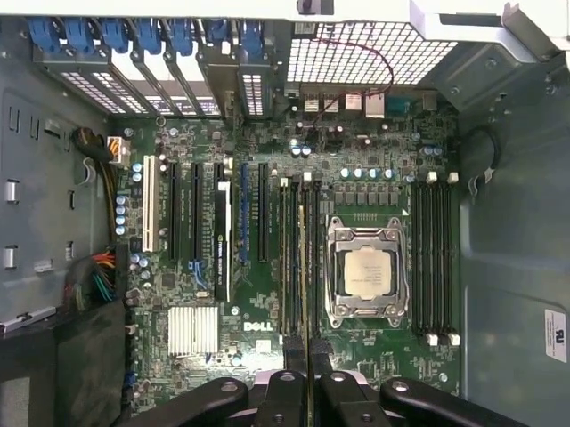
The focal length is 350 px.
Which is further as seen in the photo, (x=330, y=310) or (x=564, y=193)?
(x=330, y=310)

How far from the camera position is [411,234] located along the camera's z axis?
33.4 centimetres

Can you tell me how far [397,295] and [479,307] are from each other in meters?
0.070

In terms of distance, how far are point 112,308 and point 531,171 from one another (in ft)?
1.083

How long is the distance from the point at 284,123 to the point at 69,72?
17.5 centimetres

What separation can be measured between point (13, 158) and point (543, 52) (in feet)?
1.025

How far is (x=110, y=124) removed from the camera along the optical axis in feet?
1.049

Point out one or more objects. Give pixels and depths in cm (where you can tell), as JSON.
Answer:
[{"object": "stick", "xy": [303, 265]}, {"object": "silver square processor socket", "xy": [364, 273], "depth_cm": 32.3}]

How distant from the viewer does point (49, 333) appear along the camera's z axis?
0.204 meters

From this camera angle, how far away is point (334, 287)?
324mm

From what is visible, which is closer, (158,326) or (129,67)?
(129,67)

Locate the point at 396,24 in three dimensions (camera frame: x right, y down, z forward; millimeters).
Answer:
(66, -114, 205)

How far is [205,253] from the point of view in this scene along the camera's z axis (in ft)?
1.058

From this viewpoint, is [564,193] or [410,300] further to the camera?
[410,300]

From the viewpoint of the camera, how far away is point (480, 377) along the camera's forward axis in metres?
0.306

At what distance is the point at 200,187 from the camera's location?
32.4cm

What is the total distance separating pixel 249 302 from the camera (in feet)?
1.069

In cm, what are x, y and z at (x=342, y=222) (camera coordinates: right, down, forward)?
(5.4, 0.5, 33.1)
